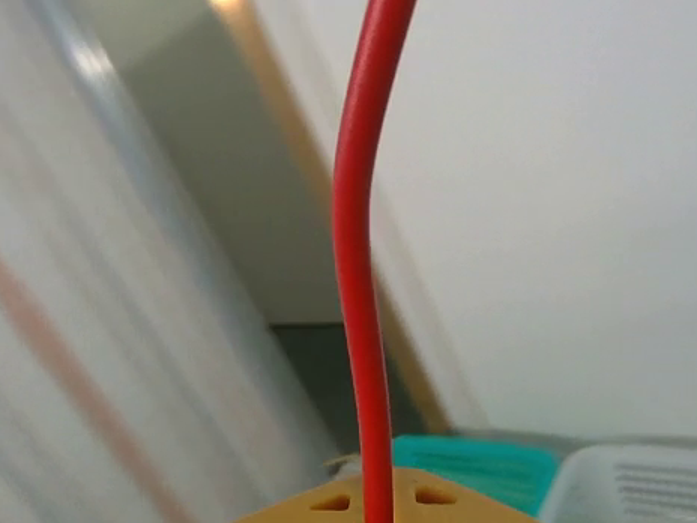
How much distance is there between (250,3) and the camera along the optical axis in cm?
69.6

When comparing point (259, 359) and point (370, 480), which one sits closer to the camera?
point (370, 480)

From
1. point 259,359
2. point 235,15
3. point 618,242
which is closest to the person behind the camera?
point 618,242

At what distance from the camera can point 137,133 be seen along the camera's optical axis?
0.839m

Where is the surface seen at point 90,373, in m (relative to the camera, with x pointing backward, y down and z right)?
(-0.788, 0.147, -0.338)

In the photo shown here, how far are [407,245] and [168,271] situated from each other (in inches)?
14.02

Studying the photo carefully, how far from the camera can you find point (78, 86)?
81.4 centimetres

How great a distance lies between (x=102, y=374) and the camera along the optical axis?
798 mm

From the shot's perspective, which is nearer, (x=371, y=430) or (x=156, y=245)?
(x=371, y=430)

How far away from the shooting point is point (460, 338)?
0.801 metres

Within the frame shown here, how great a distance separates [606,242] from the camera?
588 millimetres

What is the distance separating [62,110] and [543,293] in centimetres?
65.3

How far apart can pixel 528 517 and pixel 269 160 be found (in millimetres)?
2889

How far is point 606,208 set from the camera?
0.568 metres

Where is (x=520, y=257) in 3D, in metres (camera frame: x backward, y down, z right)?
(-0.665, -0.004, 0.196)

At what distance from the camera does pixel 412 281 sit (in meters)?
0.805

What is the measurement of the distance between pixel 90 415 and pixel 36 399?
0.071 m
